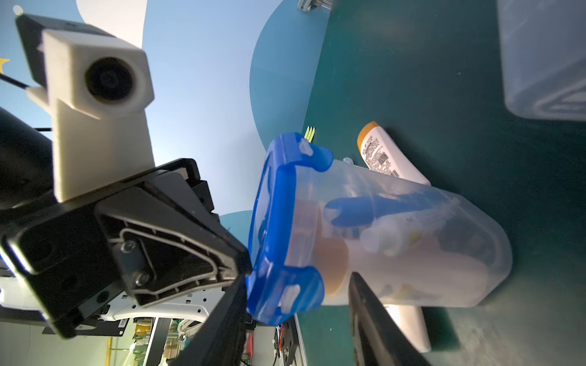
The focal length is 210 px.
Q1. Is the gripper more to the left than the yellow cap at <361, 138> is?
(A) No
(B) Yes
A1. (B) Yes

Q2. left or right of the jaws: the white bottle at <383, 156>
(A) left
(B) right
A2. (B) right

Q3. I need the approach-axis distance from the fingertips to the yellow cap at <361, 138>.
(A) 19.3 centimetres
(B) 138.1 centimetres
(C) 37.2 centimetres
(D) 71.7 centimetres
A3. (A) 19.3 centimetres

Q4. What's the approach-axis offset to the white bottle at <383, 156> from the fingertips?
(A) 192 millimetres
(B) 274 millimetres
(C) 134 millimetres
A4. (C) 134 millimetres

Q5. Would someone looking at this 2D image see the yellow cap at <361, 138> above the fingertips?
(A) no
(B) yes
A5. (B) yes

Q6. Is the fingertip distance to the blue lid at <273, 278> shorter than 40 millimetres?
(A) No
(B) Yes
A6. (B) Yes

